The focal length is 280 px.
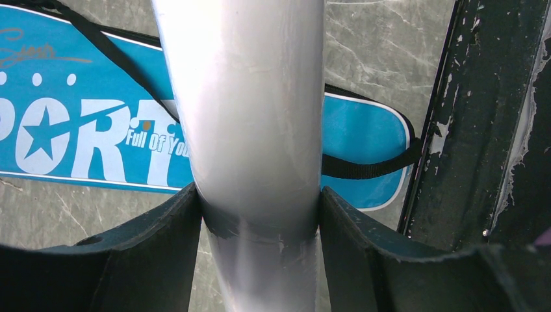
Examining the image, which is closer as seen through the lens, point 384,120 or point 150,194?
point 384,120

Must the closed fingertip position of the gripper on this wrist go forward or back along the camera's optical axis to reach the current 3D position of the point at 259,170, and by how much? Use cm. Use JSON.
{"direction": "back", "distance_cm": 4.5}

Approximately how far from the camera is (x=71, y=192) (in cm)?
36.9

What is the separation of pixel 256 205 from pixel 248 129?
0.03 meters

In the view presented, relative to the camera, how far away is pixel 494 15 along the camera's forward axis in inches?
9.88

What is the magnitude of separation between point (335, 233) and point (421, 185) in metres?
0.19

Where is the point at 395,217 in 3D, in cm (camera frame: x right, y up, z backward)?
(11.4, -5.6, -26.4)

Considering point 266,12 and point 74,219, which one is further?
point 74,219

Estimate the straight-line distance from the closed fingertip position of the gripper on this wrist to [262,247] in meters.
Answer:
0.04

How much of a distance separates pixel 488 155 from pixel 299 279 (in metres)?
0.22

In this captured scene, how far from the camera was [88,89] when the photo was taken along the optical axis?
1.172 feet

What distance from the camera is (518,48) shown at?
0.24 meters

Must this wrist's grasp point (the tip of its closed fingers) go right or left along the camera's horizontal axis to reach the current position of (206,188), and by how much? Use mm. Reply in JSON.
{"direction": "left", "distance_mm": 22}

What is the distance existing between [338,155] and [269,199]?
0.553 ft

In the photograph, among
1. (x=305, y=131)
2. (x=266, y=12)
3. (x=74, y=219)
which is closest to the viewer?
(x=266, y=12)

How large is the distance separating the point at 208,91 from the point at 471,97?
10.14 inches

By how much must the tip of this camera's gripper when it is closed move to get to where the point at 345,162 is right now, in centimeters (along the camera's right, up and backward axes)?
(6.8, 1.3, -9.4)

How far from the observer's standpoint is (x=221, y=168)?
10.6 cm

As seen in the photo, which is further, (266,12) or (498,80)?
(498,80)

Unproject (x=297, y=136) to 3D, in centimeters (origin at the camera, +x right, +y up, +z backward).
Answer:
(0.9, 0.8, -10.4)

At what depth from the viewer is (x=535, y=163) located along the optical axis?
23.3cm

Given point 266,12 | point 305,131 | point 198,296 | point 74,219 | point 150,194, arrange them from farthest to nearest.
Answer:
1. point 74,219
2. point 150,194
3. point 198,296
4. point 305,131
5. point 266,12

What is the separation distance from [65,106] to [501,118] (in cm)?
49.2

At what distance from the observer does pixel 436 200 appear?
0.26m

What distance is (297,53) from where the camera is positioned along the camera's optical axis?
0.09 metres

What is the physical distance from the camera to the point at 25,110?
384mm

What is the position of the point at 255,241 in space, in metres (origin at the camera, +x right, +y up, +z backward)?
(-0.008, -0.035, -0.119)
